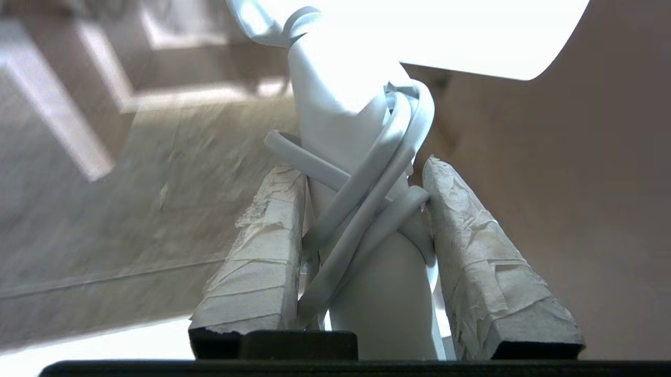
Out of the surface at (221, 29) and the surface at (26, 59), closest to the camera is the surface at (26, 59).
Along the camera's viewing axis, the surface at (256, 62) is 38cm out.
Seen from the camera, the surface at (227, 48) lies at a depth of 40cm.
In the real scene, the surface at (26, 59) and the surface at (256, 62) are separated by 20cm, point to point.
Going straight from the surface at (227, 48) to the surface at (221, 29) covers 4cm.
